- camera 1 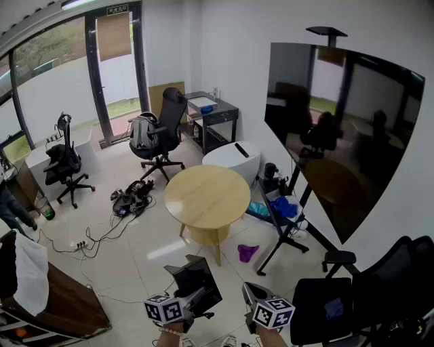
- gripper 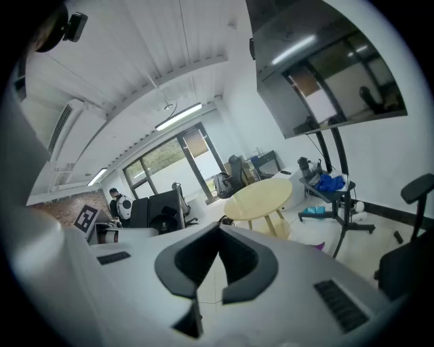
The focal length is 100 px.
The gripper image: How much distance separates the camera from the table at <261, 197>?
~70 centimeters

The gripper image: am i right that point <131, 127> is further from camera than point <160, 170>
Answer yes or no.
no

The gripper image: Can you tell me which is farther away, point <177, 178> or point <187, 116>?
point <177, 178>

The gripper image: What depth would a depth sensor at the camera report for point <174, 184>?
~206 centimeters

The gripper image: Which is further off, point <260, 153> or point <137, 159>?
point <137, 159>

